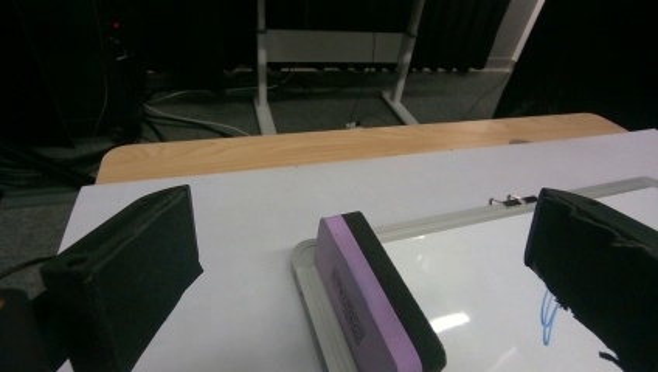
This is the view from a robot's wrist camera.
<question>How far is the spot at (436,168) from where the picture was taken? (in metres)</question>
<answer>About 0.384 metres.</answer>
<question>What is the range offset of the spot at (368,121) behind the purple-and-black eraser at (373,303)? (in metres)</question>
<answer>About 1.622 metres.</answer>
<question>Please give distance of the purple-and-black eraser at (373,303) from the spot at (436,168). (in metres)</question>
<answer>About 0.245 metres.</answer>
